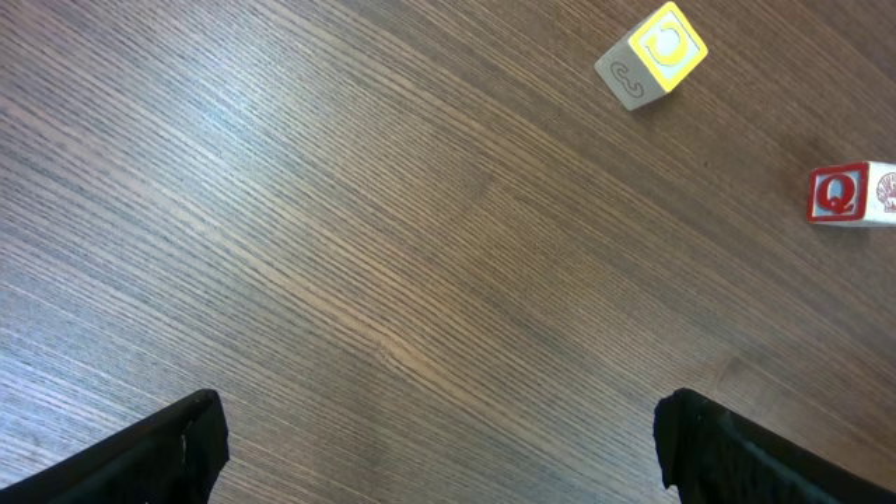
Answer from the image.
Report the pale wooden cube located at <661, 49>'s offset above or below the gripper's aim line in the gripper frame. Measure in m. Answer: 0.065 up
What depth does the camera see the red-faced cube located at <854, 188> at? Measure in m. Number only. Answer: 0.228
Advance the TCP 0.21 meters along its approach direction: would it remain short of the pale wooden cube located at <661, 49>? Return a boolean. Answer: false
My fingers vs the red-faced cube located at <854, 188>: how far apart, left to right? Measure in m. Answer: 0.205 right
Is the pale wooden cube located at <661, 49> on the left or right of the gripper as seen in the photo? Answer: right
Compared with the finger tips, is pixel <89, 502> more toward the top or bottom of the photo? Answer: bottom
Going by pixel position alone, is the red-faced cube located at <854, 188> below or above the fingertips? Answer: above
